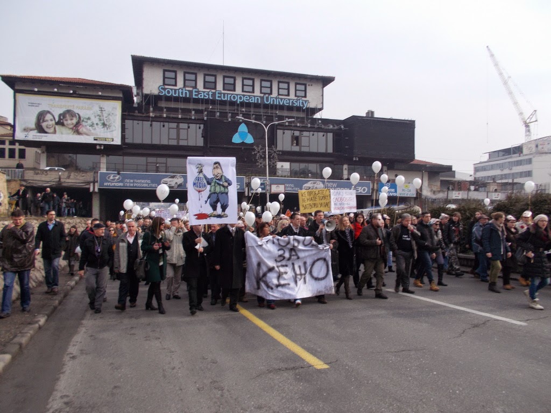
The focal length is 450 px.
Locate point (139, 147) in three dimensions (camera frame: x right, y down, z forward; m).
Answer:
(-14.16, -6.11, 46.50)

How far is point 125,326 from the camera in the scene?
729 cm

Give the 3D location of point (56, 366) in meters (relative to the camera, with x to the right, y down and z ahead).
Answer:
(-2.63, 1.92, 5.38)

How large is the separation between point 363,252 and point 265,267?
2103mm

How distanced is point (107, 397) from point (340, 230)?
6.06 metres

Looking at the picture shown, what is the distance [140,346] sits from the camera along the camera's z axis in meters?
6.09

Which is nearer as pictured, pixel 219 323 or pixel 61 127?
pixel 219 323

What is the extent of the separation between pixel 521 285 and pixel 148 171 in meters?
40.2

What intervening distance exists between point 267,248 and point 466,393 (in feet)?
16.9

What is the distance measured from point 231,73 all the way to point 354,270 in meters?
47.8

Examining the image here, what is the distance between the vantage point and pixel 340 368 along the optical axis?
4977mm

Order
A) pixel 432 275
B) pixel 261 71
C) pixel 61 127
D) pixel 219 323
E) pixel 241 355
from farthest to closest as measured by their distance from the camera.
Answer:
pixel 261 71, pixel 61 127, pixel 432 275, pixel 219 323, pixel 241 355

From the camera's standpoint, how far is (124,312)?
8.49 metres

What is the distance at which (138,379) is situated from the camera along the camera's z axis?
4781mm

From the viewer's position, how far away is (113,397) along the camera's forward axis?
4324 millimetres

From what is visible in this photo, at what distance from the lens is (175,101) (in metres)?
51.9

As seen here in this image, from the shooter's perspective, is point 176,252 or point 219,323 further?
point 176,252

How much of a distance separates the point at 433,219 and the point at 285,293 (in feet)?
16.2

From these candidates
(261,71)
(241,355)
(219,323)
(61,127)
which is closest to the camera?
(241,355)

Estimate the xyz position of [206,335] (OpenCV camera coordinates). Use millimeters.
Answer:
(-1017, 1903, 6590)

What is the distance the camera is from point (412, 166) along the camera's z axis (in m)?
57.7

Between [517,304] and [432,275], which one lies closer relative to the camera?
[517,304]

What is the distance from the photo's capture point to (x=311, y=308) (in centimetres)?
843
